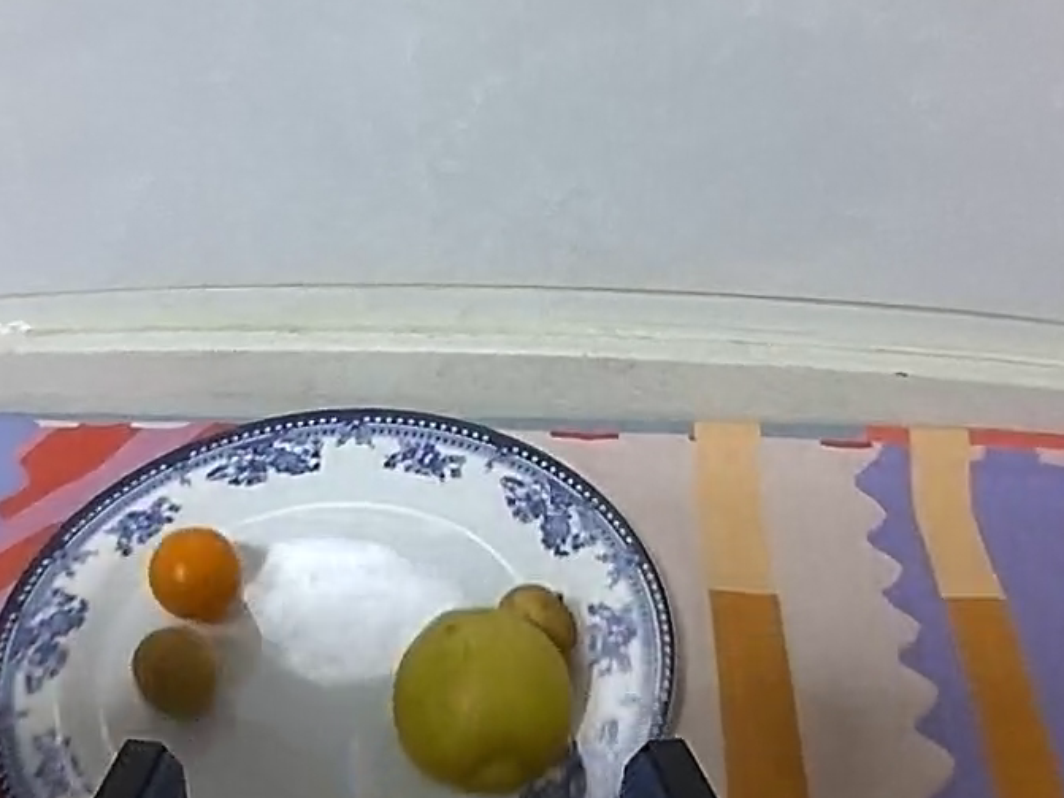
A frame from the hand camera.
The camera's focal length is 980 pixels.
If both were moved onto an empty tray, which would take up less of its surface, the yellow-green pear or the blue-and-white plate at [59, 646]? the yellow-green pear
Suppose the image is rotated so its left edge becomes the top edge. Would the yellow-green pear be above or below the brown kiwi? below
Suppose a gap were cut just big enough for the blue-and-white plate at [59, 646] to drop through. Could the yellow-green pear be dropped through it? yes
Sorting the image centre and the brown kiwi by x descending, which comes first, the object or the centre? the centre
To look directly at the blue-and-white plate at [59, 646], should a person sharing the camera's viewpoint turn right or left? left
